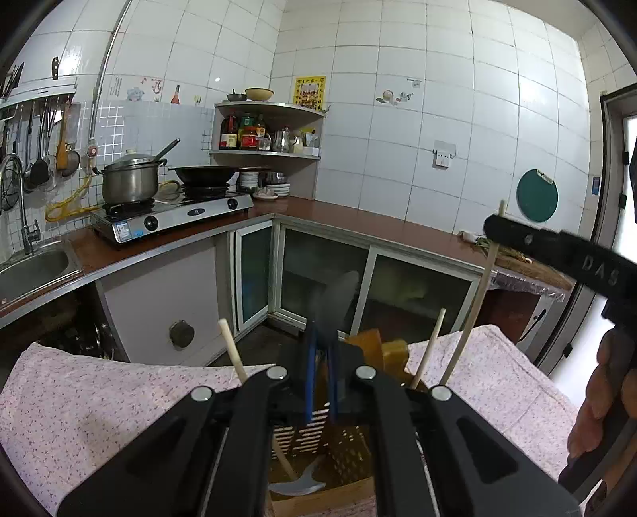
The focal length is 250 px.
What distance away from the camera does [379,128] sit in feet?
4.539

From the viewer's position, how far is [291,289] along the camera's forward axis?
54.95 inches

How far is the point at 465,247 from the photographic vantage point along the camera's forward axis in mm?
1122

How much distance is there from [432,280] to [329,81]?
58.09 inches

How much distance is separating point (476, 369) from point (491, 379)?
0.039 m

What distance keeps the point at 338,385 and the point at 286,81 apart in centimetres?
204.7

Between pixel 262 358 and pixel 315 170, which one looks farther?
pixel 315 170

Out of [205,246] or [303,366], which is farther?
[205,246]

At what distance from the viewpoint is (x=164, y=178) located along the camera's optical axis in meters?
1.109

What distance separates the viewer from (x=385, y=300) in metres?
1.146

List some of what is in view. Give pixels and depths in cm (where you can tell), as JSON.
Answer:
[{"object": "pink-clothed desk", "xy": [100, 401]}, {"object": "holder", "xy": [350, 449], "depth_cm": 16.5}]

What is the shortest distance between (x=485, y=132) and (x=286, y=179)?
1.423m

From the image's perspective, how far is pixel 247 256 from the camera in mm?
1141

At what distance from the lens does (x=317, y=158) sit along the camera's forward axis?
1.577 meters

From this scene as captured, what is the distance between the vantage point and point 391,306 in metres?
1.149

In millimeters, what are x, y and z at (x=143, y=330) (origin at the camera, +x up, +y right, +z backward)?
(-258, -650, -716)

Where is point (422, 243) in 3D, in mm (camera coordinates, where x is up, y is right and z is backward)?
(80, 475, -1056)

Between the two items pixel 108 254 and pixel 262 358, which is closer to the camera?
pixel 108 254
